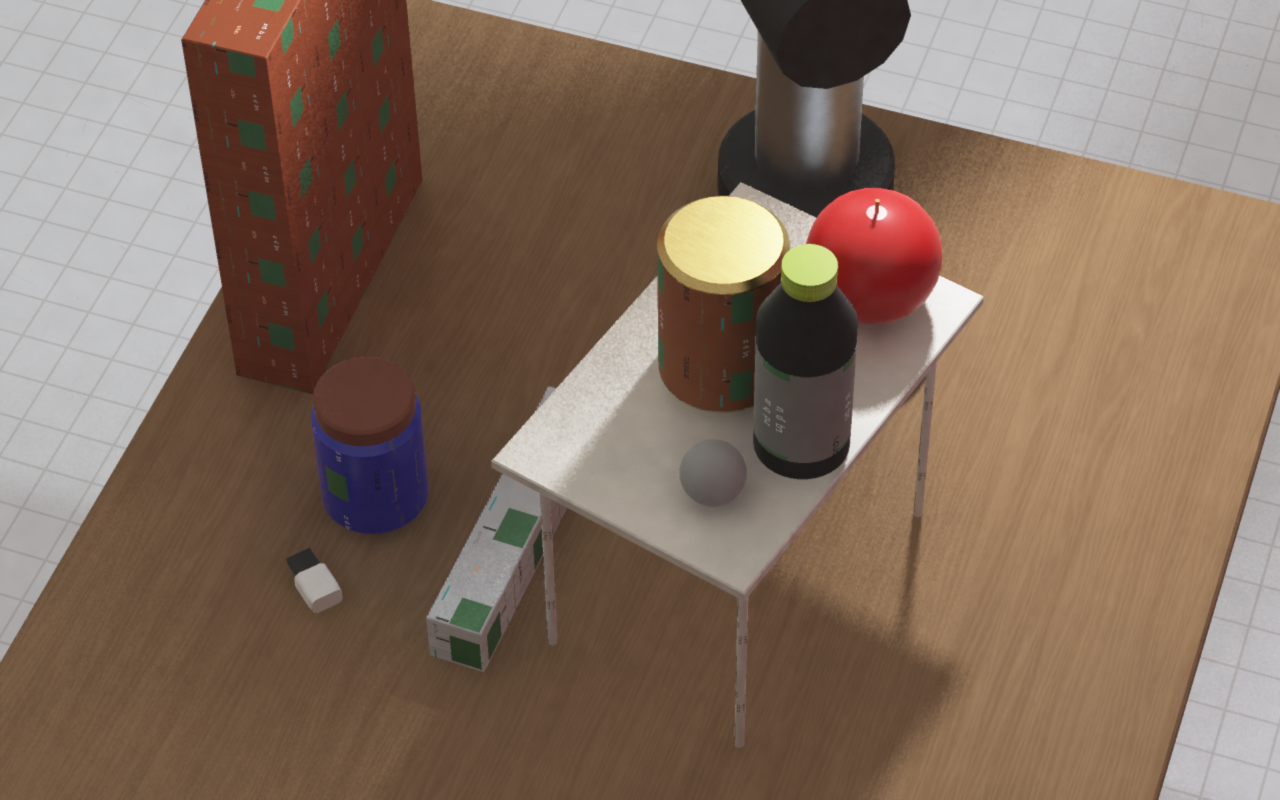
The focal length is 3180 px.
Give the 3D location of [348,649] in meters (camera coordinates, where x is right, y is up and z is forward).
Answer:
(-0.180, -0.154, 1.967)

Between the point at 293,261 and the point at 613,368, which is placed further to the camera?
the point at 293,261

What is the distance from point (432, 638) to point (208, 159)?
324 millimetres

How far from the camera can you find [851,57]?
2052mm

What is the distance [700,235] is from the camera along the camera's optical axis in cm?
177.3

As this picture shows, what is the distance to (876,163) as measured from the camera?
2181mm

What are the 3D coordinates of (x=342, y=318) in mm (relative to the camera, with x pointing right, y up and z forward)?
(-198, 54, 2122)

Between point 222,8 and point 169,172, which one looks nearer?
point 222,8

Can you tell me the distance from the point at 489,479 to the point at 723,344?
31.6cm

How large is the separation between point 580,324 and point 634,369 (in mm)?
286

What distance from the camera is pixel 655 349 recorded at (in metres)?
1.865

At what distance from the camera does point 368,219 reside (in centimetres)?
212.5

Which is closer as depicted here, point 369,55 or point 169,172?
point 369,55

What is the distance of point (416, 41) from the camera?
2314mm

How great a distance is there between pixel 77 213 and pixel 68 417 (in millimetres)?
274

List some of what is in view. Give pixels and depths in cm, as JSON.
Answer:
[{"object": "can", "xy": [715, 298], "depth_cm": 175.3}, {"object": "ball", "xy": [713, 472], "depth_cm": 176.2}]

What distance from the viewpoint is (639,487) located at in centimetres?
179.9

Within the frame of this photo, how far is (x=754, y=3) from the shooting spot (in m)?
2.044
